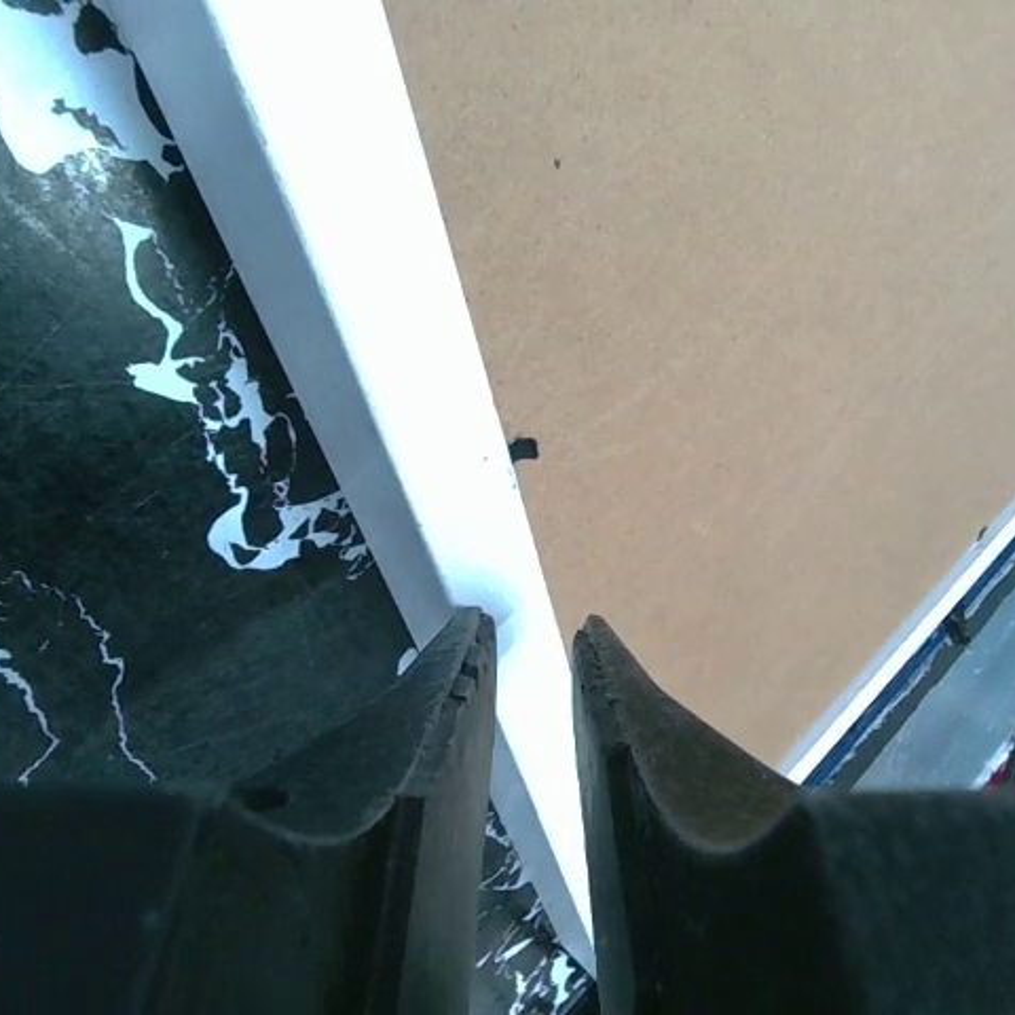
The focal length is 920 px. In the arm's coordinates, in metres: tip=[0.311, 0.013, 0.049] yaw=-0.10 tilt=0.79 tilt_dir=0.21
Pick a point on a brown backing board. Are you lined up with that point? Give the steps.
Brown backing board: at (838, 223)
Where the gripper would land if lowered straight down: (503, 606)
Offset right in the picture ≈ 0.094 m
Offset up in the picture ≈ 0.041 m
Picture right, in the arm's axes = (cos(yaw), sin(yaw)) = (cos(-0.10), sin(-0.10)) = (0.995, -0.100)
Picture up, in the arm's axes = (-sin(yaw), cos(yaw)) = (0.100, 0.995)
Move = offset right × picture right + offset up × picture up = 0.094 × (0.995, -0.100) + 0.041 × (0.100, 0.995) = (0.098, 0.031) m
New position = tip + move = (0.311, 0.013) + (0.098, 0.031) = (0.409, 0.044) m
Length of the move = √(0.098² + 0.031²) = 0.103 m
Lined up (within 0.02 m)? 0.103 ≥ 0.02, so no
